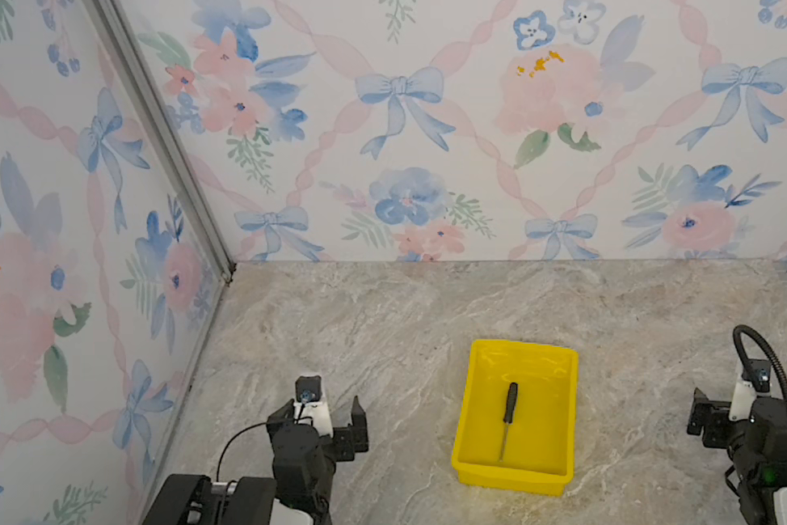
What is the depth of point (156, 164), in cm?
102.3
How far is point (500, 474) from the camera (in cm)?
90.6
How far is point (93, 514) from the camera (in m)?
0.842
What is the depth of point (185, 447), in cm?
98.1
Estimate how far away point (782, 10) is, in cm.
87.7
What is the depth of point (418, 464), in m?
0.956
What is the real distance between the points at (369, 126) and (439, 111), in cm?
12.3
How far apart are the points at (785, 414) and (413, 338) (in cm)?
63.7
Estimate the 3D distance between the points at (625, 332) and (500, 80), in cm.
49.6
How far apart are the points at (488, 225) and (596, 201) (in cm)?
21.3
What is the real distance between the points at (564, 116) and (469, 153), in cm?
17.4
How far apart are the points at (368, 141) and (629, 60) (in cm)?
44.9
